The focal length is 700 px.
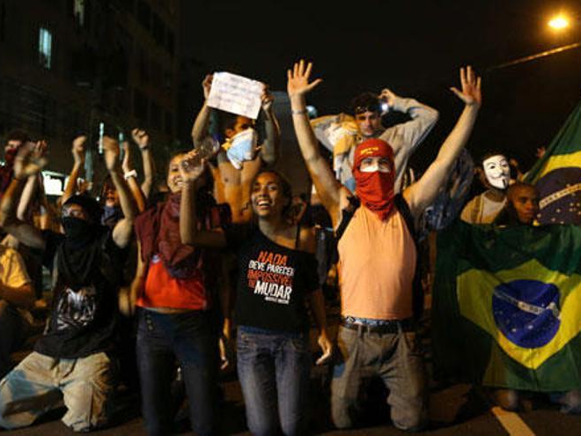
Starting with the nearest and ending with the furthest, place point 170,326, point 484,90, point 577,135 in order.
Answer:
point 170,326
point 577,135
point 484,90

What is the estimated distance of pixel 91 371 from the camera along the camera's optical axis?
5078 mm

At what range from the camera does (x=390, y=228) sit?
4.84m

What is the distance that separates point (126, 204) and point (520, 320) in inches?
127

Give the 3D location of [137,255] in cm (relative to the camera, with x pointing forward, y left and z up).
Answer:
(544, 119, -29)

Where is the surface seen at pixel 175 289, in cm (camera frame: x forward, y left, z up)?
(480, 79, -49)

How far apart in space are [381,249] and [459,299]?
1427 mm

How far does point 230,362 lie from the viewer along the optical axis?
19.7 feet

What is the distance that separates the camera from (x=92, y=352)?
514 centimetres

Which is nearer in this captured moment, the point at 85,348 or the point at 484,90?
the point at 85,348

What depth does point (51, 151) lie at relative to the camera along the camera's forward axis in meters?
27.8

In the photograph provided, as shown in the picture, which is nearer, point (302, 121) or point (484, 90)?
point (302, 121)

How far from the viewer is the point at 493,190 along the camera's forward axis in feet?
22.5

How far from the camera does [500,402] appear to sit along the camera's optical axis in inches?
219

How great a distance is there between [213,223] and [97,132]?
27.7 metres

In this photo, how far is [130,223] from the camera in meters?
5.22

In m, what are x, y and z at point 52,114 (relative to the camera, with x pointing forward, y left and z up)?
(28.91, 9.84, 4.29)

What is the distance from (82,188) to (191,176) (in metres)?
4.03

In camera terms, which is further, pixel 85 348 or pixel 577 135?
pixel 577 135

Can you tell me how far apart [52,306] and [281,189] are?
6.58ft

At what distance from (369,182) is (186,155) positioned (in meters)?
1.27

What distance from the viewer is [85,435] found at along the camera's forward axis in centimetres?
499

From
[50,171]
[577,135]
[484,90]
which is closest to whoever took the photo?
[577,135]
